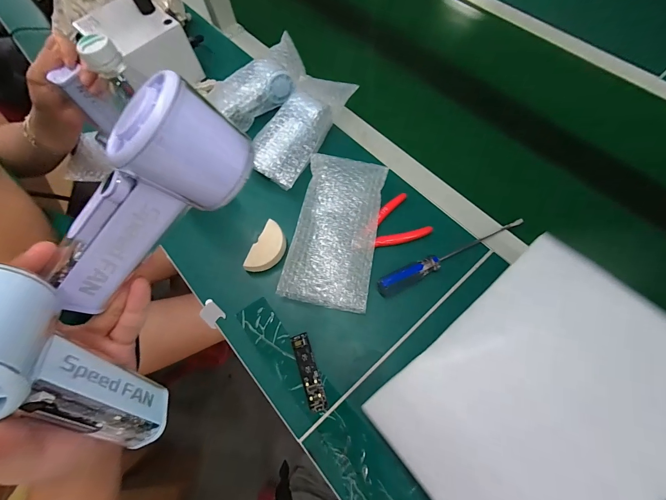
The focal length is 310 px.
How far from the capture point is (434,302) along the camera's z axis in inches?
15.86

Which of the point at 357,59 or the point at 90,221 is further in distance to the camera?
the point at 357,59

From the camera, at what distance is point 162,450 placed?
2.412 ft

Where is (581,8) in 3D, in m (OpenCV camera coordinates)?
(1.147, -1.111, 1.407)

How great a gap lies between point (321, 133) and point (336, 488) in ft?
1.56

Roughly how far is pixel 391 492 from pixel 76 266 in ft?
1.17

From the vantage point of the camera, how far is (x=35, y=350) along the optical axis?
0.502 ft

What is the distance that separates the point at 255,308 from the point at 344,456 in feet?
0.67

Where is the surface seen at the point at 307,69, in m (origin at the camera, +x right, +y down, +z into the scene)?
(-0.089, -0.636, 1.074)

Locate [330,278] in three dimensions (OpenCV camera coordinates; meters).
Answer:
(-0.003, 0.036, 0.390)

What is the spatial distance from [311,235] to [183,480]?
0.78 m

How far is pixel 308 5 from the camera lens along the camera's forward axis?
3.151 ft

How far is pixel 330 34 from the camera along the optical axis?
101.4cm

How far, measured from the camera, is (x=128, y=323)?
0.22m

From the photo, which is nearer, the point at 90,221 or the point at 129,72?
the point at 90,221

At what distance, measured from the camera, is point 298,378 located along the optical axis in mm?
376

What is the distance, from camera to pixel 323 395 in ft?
1.19

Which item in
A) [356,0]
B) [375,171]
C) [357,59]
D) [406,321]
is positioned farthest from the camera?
[357,59]

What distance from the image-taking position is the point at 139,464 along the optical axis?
27.06 inches

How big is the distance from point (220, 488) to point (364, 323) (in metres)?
0.82

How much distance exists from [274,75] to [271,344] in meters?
0.43

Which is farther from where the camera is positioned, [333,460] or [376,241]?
[376,241]

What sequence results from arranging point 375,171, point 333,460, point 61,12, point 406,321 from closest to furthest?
point 333,460 < point 406,321 < point 375,171 < point 61,12
